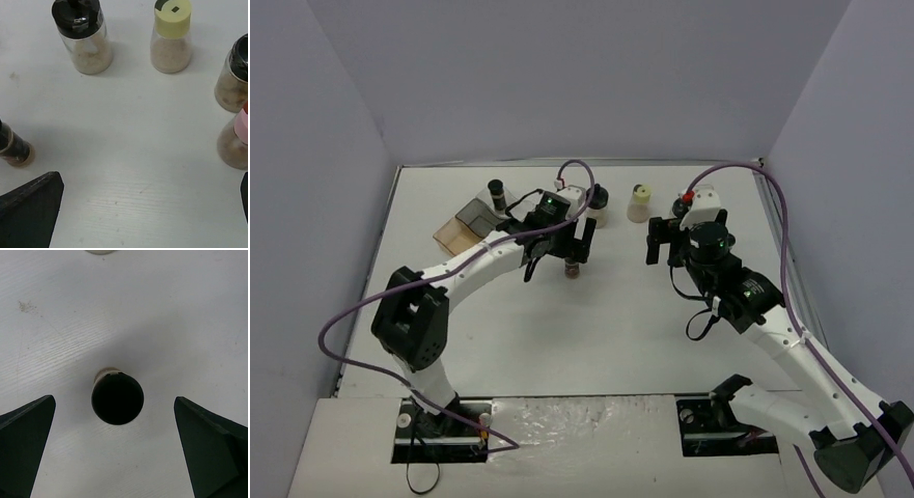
* **end effector approach offset of the round black-capped bottle near (79, 27):** 10 inches
* **left or right from the jaws to the round black-capped bottle near (79, 27):** left
